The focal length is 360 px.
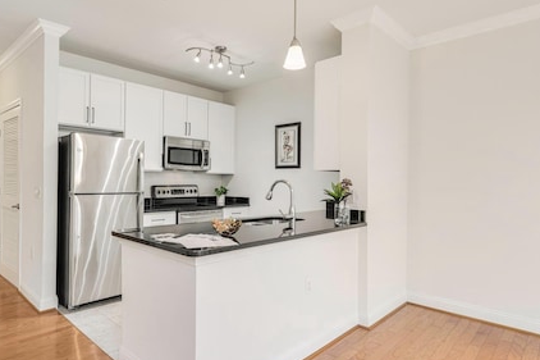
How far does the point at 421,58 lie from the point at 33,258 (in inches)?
165

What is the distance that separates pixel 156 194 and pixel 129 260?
2414mm

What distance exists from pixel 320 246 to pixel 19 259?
10.2 feet

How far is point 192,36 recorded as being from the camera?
134 inches

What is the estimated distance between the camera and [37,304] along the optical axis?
3037 millimetres

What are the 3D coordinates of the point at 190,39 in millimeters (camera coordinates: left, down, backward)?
(801, -1384, -3448)

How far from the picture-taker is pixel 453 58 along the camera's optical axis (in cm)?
354

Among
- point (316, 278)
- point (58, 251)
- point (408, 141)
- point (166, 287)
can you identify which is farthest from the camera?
point (408, 141)

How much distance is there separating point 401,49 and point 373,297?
7.52ft

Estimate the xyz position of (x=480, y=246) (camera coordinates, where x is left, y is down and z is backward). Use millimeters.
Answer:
(-1802, 581, -3430)

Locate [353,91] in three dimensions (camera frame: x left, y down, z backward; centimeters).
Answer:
(-68, -75, -317)

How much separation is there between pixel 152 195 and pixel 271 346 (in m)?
2.87

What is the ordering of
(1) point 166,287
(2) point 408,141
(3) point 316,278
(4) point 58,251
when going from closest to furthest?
(1) point 166,287 < (3) point 316,278 < (4) point 58,251 < (2) point 408,141

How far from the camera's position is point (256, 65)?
4.32 meters

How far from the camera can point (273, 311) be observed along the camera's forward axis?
2227 millimetres

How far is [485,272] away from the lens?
340 centimetres

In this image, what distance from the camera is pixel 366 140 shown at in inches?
122

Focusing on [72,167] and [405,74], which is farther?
[405,74]

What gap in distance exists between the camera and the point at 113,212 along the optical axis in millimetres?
3352

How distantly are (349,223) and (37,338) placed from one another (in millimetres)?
2587

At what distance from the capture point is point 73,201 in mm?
3047

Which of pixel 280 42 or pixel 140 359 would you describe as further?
pixel 280 42

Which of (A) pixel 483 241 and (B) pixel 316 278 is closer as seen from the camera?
(B) pixel 316 278
